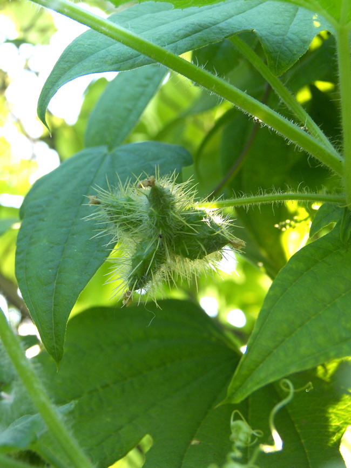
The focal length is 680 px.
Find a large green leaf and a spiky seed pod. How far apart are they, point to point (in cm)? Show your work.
Large green leaf: pixel (71, 236), depth ~ 14.4 cm
Spiky seed pod: pixel (161, 232), depth ~ 12.6 cm
Offset across the image ~ 1.9 cm
Depth offset = 14.4 - 12.6 = 1.8 cm
Distance = sqrt(offset across the image**2 + depth offset**2) = sqrt(1.9**2 + 1.8**2) = 2.6 cm
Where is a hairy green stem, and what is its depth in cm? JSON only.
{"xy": [275, 199], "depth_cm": 13.0}
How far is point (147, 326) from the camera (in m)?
0.173
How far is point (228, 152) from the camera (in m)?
0.191
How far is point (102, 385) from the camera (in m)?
0.157
